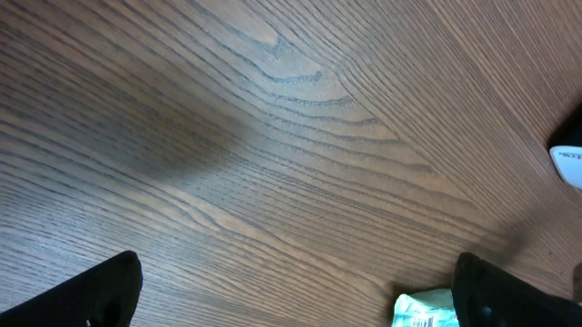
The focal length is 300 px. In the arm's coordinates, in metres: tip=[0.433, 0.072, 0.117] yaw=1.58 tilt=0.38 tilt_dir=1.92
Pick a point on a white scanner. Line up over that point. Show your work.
White scanner: pixel (567, 163)
Spot straight below the gripper: (229, 157)
Offset right in the picture ≈ 0.368 m
Offset up in the picture ≈ -0.038 m
Picture right, in the arm's axes = (cos(yaw), sin(yaw)) = (cos(1.58), sin(1.58)) = (-0.009, 1.000)
Picture up, in the arm's axes = (-sin(yaw), cos(yaw)) = (-1.000, -0.009)
Move = offset right * picture right + offset up * picture up = 0.368 * (-0.009, 1.000) + (-0.038) * (-1.000, -0.009) = (0.035, 0.368) m
New position = tip + move = (0.433, 0.072) + (0.035, 0.368) = (0.468, 0.440) m
Length of the move = sqrt(0.035^2 + 0.368^2) = 0.370 m
Already lined up (within 0.02 m)? 0.370 >= 0.02, so no
